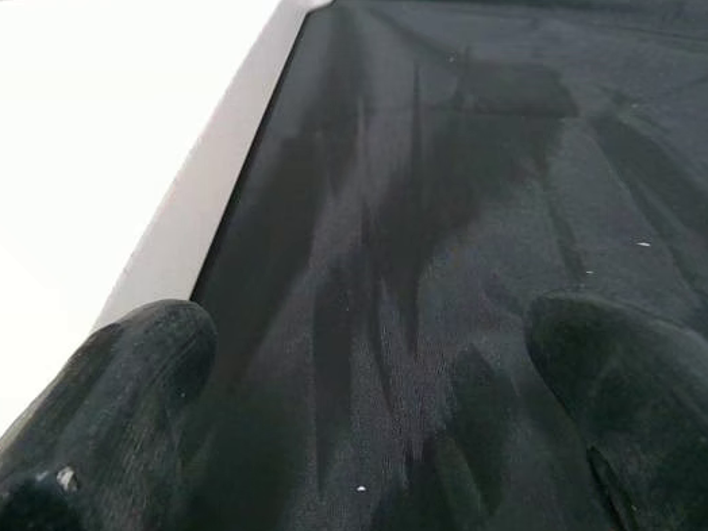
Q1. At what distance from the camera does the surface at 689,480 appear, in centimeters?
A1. 6.5 cm

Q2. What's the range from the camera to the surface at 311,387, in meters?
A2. 0.139 m

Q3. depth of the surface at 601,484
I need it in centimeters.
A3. 10.4 cm

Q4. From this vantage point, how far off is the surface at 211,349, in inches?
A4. 3.9 in

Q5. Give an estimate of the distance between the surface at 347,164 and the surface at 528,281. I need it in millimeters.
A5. 100 mm

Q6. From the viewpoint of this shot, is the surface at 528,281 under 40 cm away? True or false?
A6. true

